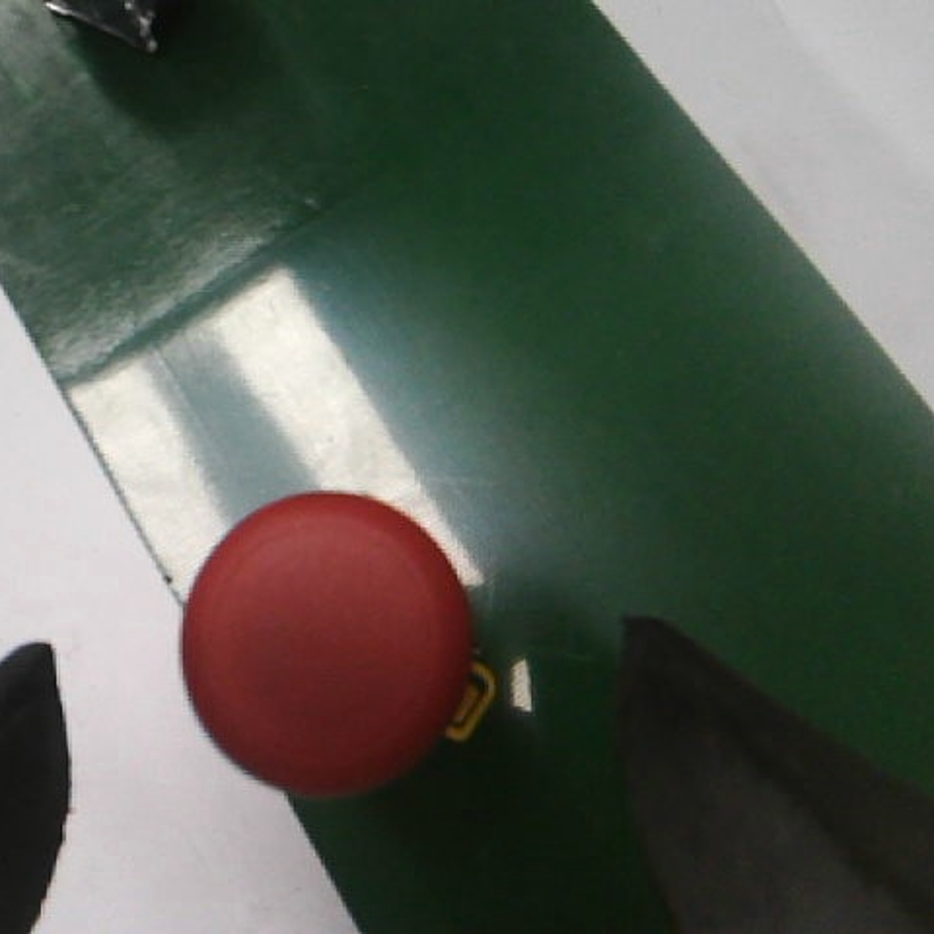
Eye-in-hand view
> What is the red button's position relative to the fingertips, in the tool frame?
left by 3 millimeters, up by 22 millimeters, back by 19 millimeters
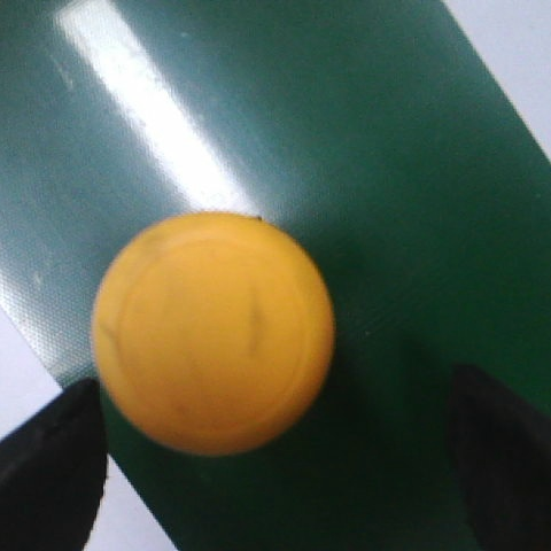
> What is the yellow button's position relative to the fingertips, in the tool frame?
left by 14 millimeters, up by 25 millimeters, back by 2 millimeters
